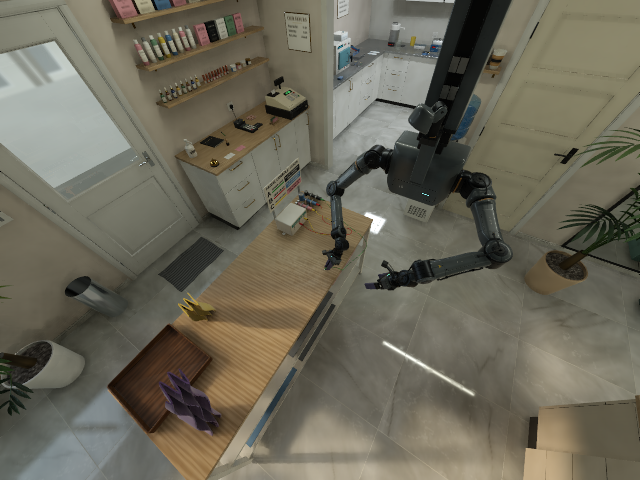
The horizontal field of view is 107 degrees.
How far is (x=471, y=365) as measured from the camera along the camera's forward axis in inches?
78.84

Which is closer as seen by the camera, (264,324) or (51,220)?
(264,324)

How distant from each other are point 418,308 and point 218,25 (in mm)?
3288

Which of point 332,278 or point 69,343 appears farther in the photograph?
point 69,343

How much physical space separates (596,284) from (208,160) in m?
4.11

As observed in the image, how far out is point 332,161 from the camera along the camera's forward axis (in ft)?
12.16

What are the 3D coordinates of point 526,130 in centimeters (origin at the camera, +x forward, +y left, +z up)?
(210.4, -182.7, 96.9)

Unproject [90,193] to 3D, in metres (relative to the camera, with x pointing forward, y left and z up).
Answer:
(1.998, 1.928, 0.391)

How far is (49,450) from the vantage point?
1.76m

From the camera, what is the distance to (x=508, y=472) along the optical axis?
160.7cm

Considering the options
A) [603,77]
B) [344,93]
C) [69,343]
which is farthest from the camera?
[344,93]

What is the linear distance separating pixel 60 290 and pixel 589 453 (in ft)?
12.73

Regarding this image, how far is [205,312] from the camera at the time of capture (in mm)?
1403

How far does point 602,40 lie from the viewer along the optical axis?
1.58 metres

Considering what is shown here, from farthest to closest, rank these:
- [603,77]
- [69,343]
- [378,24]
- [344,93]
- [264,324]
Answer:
[378,24]
[344,93]
[69,343]
[603,77]
[264,324]

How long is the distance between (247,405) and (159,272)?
6.967 feet

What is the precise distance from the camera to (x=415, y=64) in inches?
167.82

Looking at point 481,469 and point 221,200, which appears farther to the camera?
point 221,200

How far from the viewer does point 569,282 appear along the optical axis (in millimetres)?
2080

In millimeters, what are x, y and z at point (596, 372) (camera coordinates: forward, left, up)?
(1940, -2256, -1081)

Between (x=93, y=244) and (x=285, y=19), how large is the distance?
2935 mm

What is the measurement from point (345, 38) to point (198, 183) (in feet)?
9.99

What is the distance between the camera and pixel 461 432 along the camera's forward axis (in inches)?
68.56
